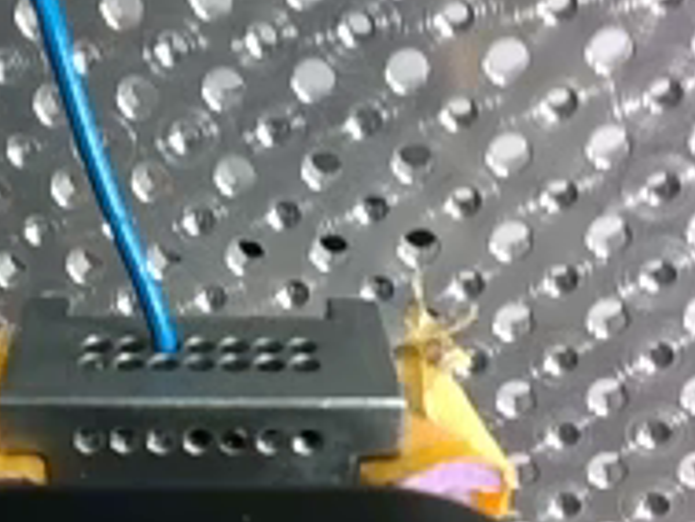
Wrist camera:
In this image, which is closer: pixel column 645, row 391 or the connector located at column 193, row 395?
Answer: connector located at column 193, row 395
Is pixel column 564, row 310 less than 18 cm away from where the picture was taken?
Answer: no
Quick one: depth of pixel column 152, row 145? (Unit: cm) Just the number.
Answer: 25.2
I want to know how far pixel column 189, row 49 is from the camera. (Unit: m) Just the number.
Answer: 0.244
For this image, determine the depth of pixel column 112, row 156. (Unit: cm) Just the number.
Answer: 25.3
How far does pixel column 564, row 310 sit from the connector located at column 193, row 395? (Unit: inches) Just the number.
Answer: 6.1
